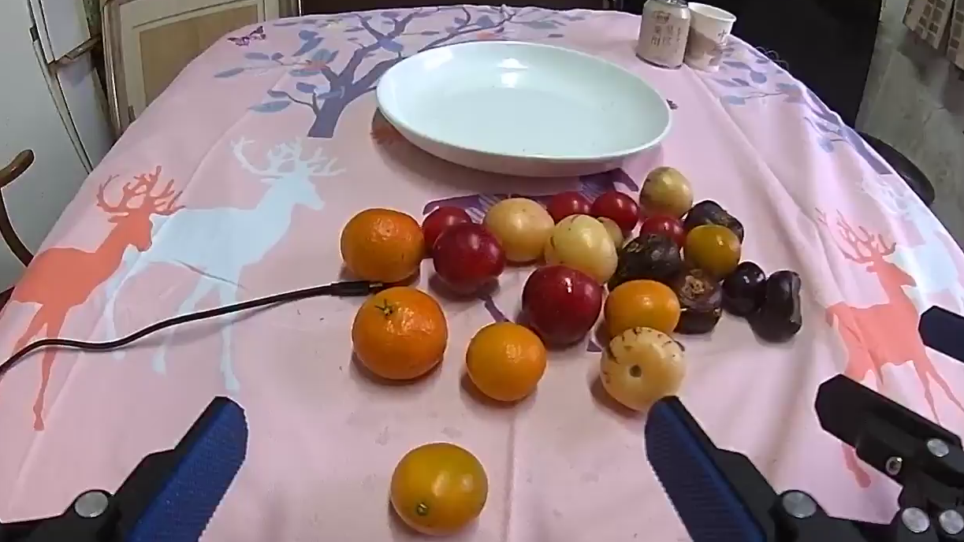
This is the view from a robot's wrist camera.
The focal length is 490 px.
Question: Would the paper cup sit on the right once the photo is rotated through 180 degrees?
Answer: No.

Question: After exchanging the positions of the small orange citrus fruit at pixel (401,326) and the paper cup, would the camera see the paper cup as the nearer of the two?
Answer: Yes.

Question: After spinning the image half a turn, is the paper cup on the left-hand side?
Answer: Yes.

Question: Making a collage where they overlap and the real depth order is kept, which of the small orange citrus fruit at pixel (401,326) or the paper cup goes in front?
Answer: The small orange citrus fruit.

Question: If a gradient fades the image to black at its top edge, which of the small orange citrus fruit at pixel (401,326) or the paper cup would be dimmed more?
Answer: The paper cup.

